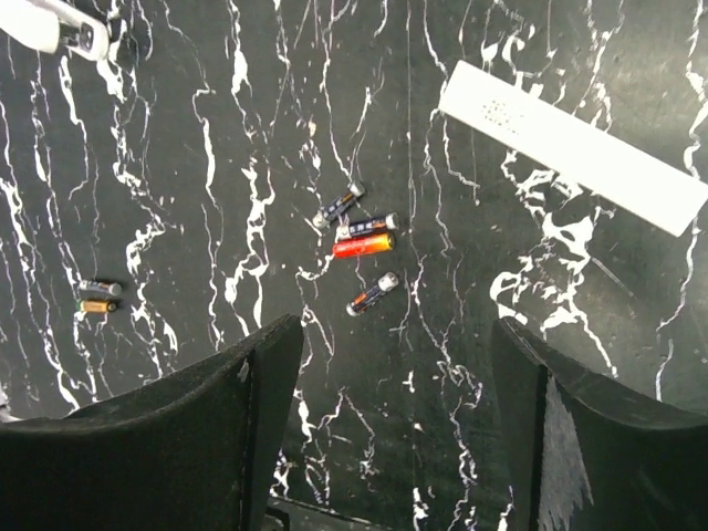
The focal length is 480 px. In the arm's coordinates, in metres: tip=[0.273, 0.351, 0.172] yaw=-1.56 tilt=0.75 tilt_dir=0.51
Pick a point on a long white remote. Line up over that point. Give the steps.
Long white remote: at (634, 179)
Where the gripper would land: (508, 245)
Gap right in the image ≈ 0.066 m
Gap up in the image ≈ 0.039 m
Image right, in the arm's axes = (cos(yaw), sin(yaw)) = (cos(-1.56), sin(-1.56)) = (0.011, -1.000)
Image up, in the arm's axes = (-sin(yaw), cos(yaw)) = (1.000, 0.011)
Move = gap right × image right + gap up × image up = 0.066 × (0.011, -1.000) + 0.039 × (1.000, 0.011) = (0.040, -0.066) m
Goal = tip + move = (0.273, 0.351) + (0.040, -0.066) = (0.313, 0.285) m
Length of the move = √(0.040² + (-0.066)²) = 0.077 m
Lined up before the move (within 0.02 m)? 0.077 ≥ 0.02, so no
